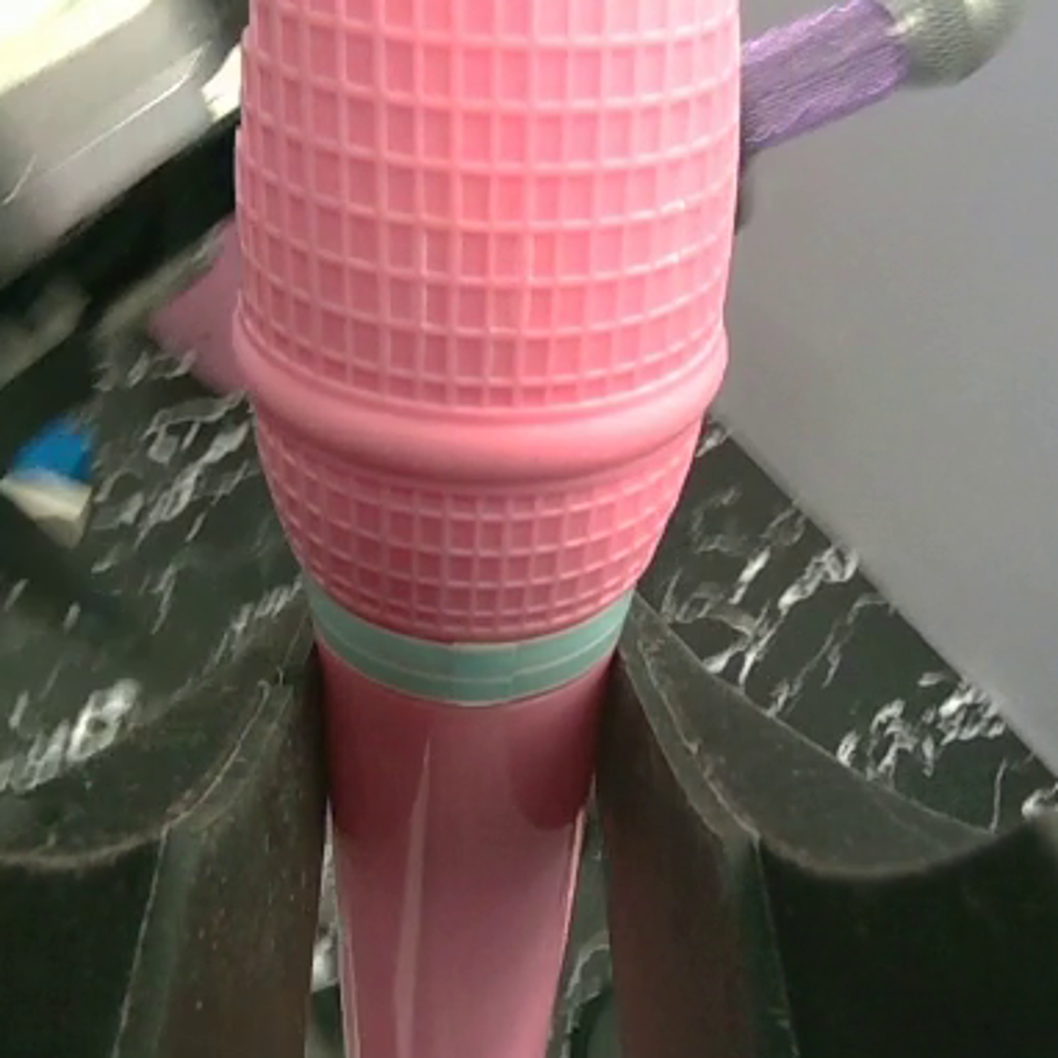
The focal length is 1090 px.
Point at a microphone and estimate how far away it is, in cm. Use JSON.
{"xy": [488, 131], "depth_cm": 7.5}
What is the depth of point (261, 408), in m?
0.095
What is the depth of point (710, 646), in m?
0.744
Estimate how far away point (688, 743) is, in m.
0.090
